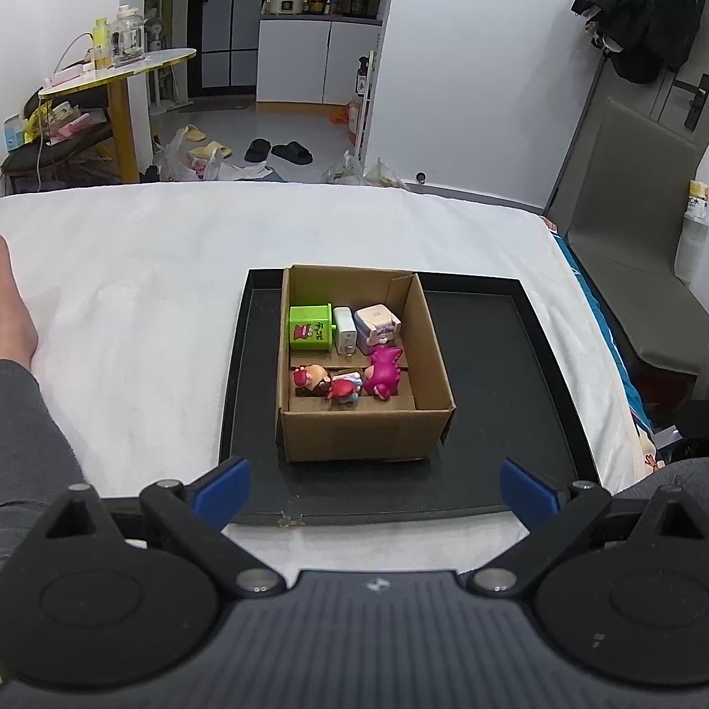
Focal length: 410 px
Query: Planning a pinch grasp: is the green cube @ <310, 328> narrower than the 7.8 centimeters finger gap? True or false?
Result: true
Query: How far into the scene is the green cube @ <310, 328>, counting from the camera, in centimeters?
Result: 45.3 centimeters
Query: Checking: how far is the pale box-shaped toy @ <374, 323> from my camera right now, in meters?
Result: 0.468 meters
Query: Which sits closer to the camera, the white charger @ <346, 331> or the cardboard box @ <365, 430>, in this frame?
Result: the cardboard box
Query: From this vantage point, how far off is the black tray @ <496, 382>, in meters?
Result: 0.509 meters
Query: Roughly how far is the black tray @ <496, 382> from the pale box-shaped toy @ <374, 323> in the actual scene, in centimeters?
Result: 17.5 centimeters
